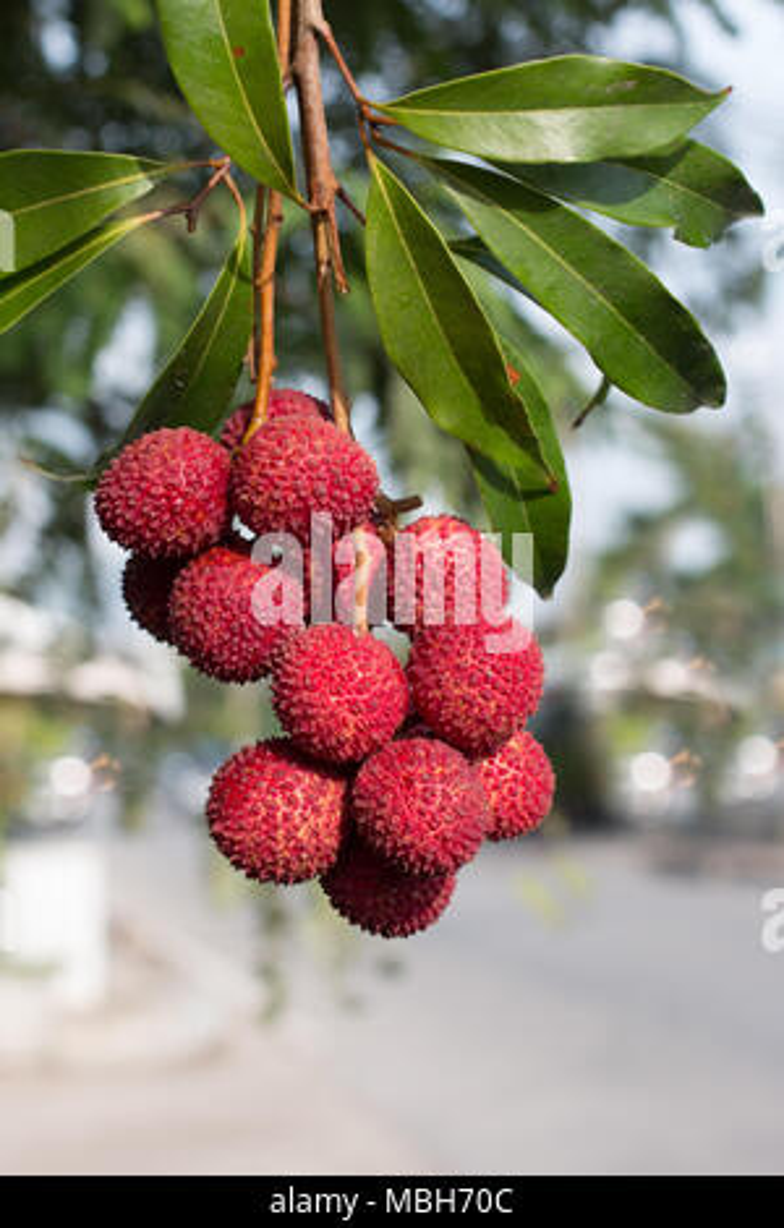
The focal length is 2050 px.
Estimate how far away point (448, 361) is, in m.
0.425
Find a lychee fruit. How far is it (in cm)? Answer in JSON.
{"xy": [301, 479], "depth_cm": 41.0}
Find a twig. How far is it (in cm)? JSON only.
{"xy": [348, 77], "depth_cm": 44.6}
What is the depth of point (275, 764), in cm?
44.0
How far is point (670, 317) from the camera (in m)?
0.438
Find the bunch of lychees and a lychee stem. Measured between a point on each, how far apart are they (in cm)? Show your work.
Bunch of lychees: pixel (333, 678), depth ≈ 41.9 cm
Lychee stem: pixel (265, 299), depth ≈ 43.5 cm
Gap across the image ≈ 8.1 cm
Depth gap = 43.5 - 41.9 = 1.6 cm
Straight-line distance = √(gap across the image² + depth gap²) = √(8.1² + 1.6²) = 8.3 cm
